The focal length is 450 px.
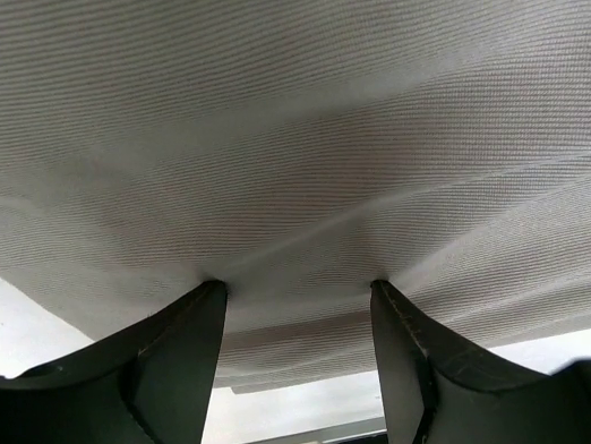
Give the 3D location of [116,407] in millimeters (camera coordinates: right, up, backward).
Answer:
(-29, -30, -70)

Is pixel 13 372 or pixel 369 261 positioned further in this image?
pixel 13 372

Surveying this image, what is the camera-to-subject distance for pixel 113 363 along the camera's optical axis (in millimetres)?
78

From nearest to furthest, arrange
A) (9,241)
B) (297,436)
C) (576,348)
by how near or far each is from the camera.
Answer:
(9,241) → (576,348) → (297,436)

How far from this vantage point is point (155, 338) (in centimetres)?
9.3

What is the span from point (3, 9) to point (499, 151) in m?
0.10

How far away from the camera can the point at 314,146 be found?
0.10 metres

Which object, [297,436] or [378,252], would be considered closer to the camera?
[378,252]

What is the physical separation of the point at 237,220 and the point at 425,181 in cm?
4.9

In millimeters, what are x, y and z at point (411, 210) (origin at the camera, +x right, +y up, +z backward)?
(31, 3, -118)

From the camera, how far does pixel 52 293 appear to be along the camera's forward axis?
5.61 inches

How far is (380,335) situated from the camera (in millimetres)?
122

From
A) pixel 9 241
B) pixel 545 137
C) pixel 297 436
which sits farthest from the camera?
pixel 297 436

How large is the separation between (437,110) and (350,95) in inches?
0.79

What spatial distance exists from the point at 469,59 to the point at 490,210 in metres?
0.05

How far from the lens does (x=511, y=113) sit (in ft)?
0.32

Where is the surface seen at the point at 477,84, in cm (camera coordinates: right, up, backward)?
(3.8, 2.9, -9.3)

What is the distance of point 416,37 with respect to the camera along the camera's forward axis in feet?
0.27

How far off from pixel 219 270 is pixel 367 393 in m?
0.17

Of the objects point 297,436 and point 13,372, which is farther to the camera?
point 297,436

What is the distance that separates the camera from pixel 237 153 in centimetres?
10.3

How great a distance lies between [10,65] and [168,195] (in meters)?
0.04

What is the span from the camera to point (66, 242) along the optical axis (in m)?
0.12
